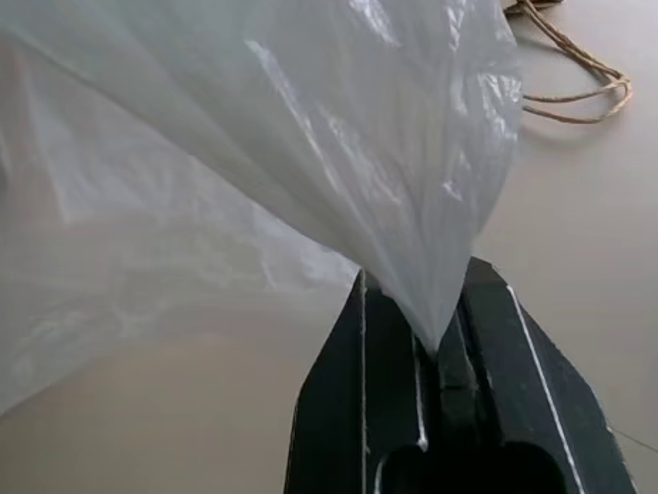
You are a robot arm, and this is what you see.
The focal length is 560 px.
camera depth of the point at (x=426, y=315): 7 cm.
front-most of the point at (x=376, y=269), the point at (x=539, y=150): The point at (x=376, y=269).
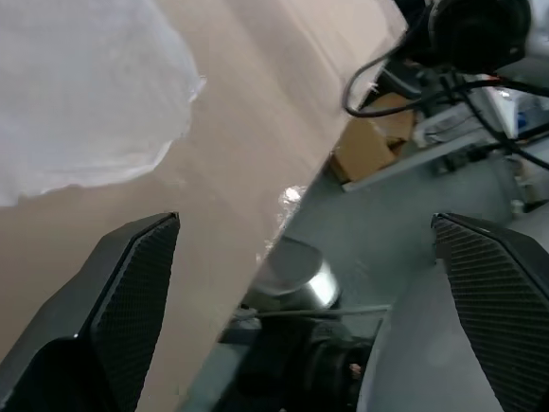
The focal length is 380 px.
camera depth of the point at (x=282, y=133): 25 cm.
front-most of the point at (x=92, y=139), the point at (x=212, y=131): The point at (x=92, y=139).
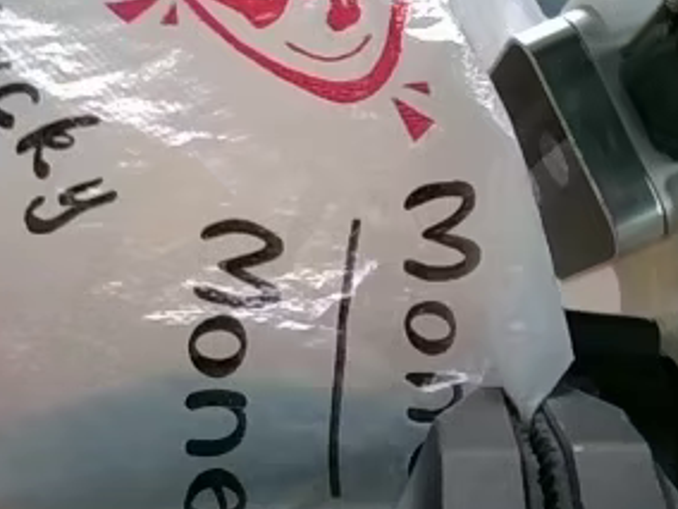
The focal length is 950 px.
camera depth of the point at (x=440, y=452): 9 cm.
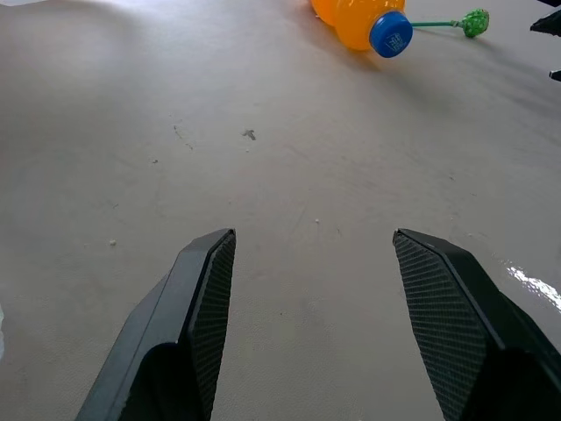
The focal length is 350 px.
camera depth of the point at (x=144, y=175): 15 cm.
